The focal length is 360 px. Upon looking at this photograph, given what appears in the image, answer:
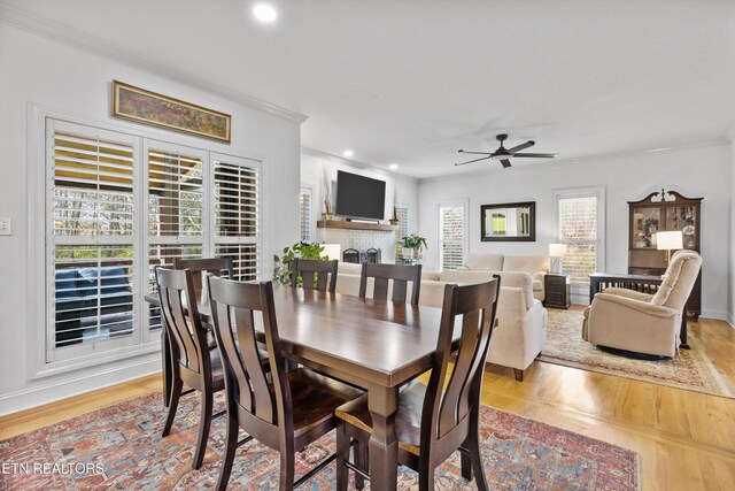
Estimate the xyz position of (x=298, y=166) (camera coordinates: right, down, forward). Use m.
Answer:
(-0.84, -0.95, 4.28)

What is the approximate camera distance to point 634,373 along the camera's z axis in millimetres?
3078

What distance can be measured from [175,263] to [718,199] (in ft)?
23.2

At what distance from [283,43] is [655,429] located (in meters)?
3.62

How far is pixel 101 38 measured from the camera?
2.66 m

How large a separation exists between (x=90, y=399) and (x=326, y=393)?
2185mm

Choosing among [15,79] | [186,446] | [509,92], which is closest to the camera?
[186,446]

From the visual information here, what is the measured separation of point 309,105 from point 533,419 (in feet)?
11.7

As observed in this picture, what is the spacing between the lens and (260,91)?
11.7 ft

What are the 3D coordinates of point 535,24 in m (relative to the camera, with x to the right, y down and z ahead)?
(1.15, -1.51, 2.44)

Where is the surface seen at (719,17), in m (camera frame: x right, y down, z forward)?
(2.31, -1.49, 2.34)

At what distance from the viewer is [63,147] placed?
261cm

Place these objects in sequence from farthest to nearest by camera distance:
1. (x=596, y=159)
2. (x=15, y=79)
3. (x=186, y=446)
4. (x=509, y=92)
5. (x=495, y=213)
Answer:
(x=495, y=213), (x=596, y=159), (x=509, y=92), (x=15, y=79), (x=186, y=446)

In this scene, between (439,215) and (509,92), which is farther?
(439,215)

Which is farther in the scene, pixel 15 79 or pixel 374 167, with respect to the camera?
pixel 374 167

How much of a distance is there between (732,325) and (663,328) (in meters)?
2.55

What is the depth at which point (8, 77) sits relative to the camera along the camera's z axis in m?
2.38

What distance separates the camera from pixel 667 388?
278 cm

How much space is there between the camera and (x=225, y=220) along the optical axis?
142 inches

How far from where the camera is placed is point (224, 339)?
1426mm

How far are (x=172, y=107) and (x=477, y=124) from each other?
3402 mm

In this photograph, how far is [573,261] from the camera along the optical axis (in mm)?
6410

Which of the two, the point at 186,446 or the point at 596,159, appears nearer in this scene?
the point at 186,446
